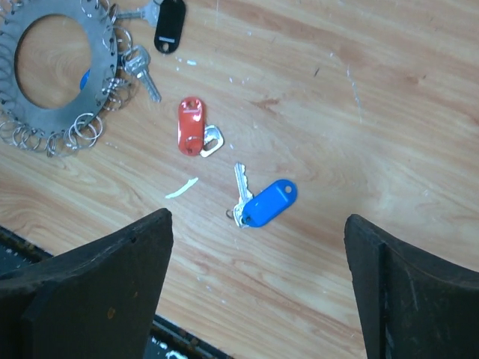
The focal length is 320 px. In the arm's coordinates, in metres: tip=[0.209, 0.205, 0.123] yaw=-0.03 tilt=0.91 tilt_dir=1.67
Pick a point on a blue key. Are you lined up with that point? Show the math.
Blue key: pixel (266, 206)
Spot straight below the gripper: (286, 203)
Offset right in the picture ≈ -0.017 m
Offset up in the picture ≈ -0.003 m
Picture right, in the arm's axes = (cos(yaw), sin(yaw)) = (cos(-0.03), sin(-0.03)) = (1.000, -0.030)
Picture up, in the arm's axes = (-sin(yaw), cos(yaw)) = (0.030, 1.000)
Move = offset right × picture right + offset up × picture up = -0.017 × (1.000, -0.030) + (-0.003) × (0.030, 1.000) = (-0.017, -0.002) m
New position = tip + move = (0.209, 0.205) + (-0.017, -0.002) = (0.192, 0.203) m
Distance to move = √((-0.017)² + (-0.002)²) = 0.017 m
Lined up (within 0.02 m)? 0.017 < 0.02, so yes
